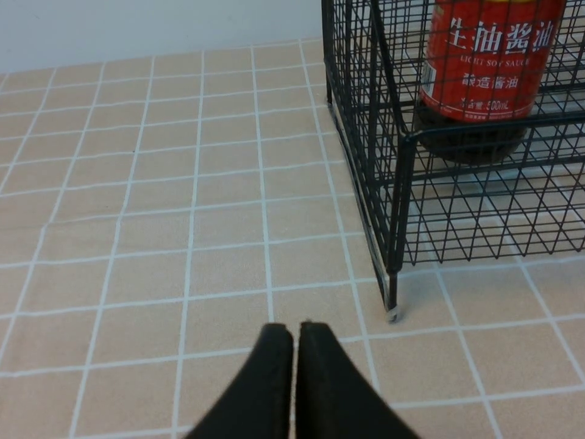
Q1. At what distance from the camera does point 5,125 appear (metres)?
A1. 0.473 metres

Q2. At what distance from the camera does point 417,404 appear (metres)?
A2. 0.252 metres

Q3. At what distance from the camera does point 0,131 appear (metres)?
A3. 0.466 metres

